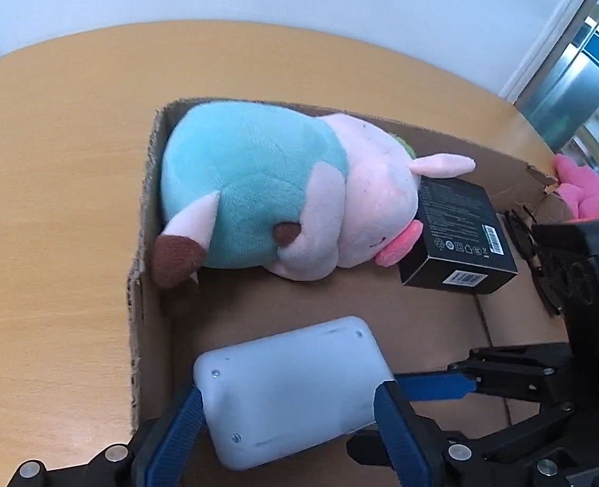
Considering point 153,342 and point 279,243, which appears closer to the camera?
point 153,342

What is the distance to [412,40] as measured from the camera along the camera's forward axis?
65.4 cm

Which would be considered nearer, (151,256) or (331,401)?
(151,256)

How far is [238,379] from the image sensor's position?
5.92 inches

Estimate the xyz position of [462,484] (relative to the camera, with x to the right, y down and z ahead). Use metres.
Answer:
(0.042, 0.057, 0.056)

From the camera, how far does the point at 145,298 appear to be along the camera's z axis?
119 mm

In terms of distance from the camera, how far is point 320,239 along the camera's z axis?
0.531ft

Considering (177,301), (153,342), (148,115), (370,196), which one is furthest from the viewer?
(148,115)

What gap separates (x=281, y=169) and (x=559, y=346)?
20.0 cm

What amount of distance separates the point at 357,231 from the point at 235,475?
155mm

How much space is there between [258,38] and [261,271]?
0.481m

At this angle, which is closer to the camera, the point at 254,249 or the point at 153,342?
the point at 153,342

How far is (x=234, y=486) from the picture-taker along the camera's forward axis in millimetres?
138

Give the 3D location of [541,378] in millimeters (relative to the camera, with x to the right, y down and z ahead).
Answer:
(135, 66, 130)

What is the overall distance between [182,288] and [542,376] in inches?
7.79

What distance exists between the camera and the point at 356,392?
162mm

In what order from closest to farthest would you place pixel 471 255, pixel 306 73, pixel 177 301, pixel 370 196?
pixel 177 301 < pixel 370 196 < pixel 471 255 < pixel 306 73

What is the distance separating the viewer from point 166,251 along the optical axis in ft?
0.410

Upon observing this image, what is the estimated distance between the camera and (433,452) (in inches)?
2.79

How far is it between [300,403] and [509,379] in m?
0.124

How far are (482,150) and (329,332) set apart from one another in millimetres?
243

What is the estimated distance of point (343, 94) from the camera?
16.46 inches

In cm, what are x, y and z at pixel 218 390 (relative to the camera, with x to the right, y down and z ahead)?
(-4.1, 7.2, 14.5)
